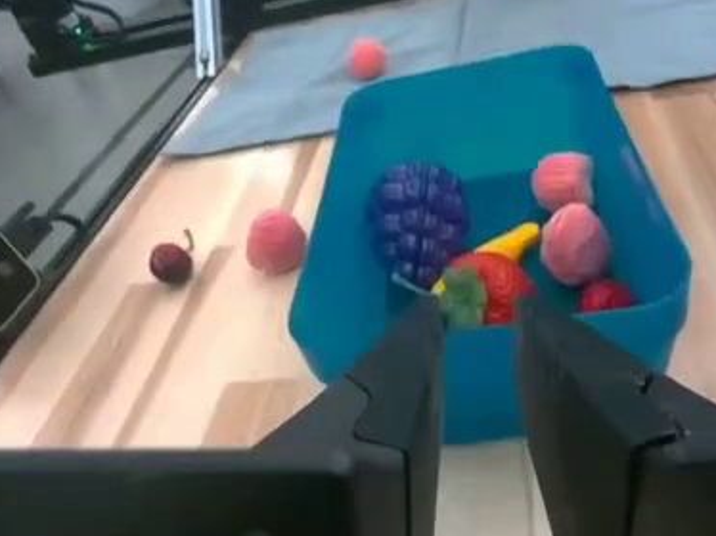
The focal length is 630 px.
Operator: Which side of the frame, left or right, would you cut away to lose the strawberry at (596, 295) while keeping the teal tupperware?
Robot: right
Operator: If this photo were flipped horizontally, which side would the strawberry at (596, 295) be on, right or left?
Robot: left
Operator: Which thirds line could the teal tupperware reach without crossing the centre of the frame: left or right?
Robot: right
